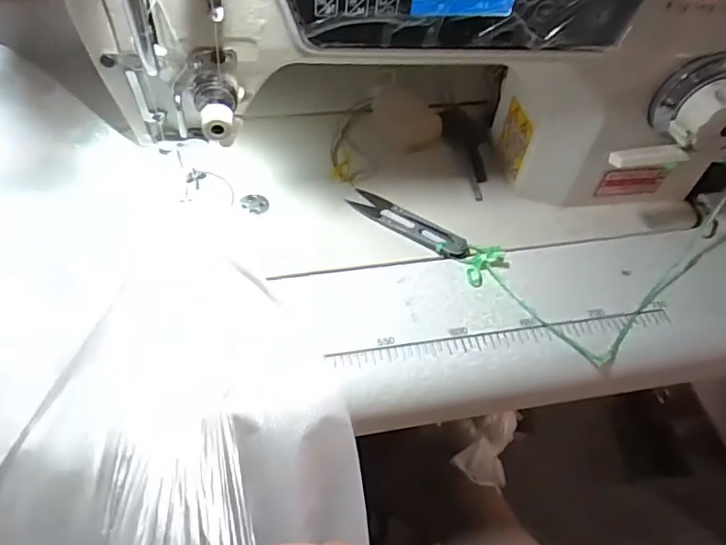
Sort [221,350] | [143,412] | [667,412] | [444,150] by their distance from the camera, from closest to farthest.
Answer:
1. [143,412]
2. [221,350]
3. [444,150]
4. [667,412]

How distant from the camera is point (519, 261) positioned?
1.360 feet

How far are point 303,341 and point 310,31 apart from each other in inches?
7.18

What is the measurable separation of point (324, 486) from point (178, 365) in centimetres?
11.6

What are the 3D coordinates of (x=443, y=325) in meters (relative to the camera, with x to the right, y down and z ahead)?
(0.054, 0.035, 0.379)

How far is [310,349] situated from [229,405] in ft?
0.197

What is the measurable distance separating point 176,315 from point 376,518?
285 mm

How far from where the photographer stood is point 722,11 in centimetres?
33.0

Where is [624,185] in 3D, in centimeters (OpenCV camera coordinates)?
(20.2, -6.7, 43.8)

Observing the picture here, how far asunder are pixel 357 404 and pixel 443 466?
20.4 centimetres

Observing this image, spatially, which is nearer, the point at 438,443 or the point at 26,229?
the point at 26,229

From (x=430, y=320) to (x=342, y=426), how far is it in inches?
3.56

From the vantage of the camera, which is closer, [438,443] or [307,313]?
[307,313]

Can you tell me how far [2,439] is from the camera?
301mm

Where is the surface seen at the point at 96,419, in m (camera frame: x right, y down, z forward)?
(-0.145, 0.080, 0.308)

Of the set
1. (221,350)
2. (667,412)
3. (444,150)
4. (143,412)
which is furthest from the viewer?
(667,412)

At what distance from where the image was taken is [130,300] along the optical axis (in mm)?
350

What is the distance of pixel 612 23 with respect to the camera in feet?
1.063

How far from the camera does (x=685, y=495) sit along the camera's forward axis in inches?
35.60

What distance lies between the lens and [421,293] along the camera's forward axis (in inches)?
15.44

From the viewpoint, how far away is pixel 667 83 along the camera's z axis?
367 millimetres

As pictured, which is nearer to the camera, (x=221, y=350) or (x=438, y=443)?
(x=221, y=350)

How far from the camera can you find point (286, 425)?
0.336 metres
